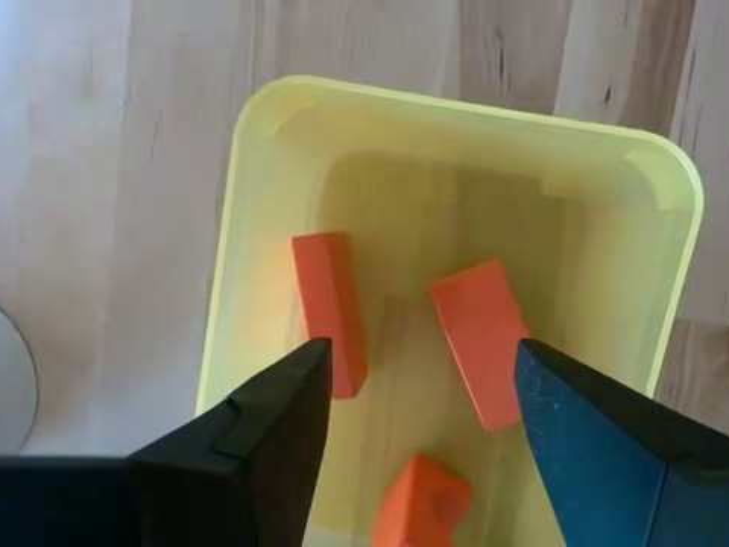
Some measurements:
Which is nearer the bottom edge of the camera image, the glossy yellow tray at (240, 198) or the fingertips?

the fingertips

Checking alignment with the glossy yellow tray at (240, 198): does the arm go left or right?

left

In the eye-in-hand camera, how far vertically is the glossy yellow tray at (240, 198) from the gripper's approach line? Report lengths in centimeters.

up 2.9 centimetres

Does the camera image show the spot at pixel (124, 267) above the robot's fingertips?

yes

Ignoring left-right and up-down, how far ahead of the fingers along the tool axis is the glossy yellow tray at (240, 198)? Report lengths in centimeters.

around 4.3 centimetres

